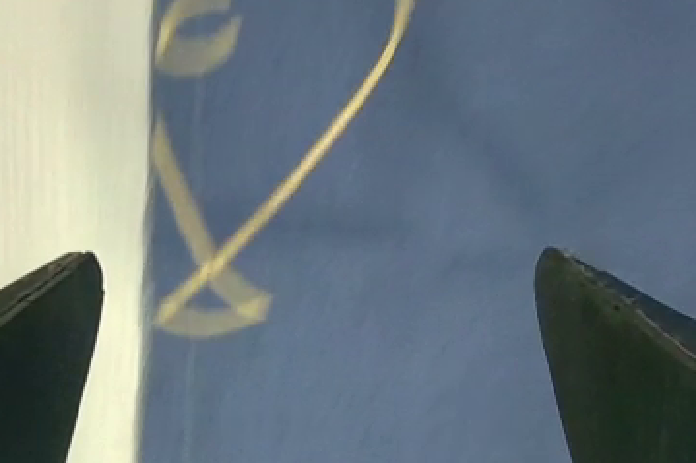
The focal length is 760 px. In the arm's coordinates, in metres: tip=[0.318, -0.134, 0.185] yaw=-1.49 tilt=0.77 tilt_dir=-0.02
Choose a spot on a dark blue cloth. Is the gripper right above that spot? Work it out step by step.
Dark blue cloth: at (611, 95)
Where the gripper would land: (283, 176)
Offset right in the image ≈ 0.143 m
Offset up in the image ≈ 0.033 m
Image right, in the arm's axes = (cos(yaw), sin(yaw)) = (cos(-1.49), sin(-1.49)) = (0.081, -0.997)
Image up, in the arm's axes = (-sin(yaw), cos(yaw)) = (0.997, 0.081)
Move = offset right × image right + offset up × image up = 0.143 × (0.081, -0.997) + 0.033 × (0.997, 0.081) = (0.044, -0.140) m
Target = tip + move = (0.318, -0.134) + (0.044, -0.140) = (0.362, -0.274) m
Distance to move = √(0.044² + (-0.140)²) = 0.147 m
Lined up (within 0.02 m)? 0.147 ≥ 0.02, so no
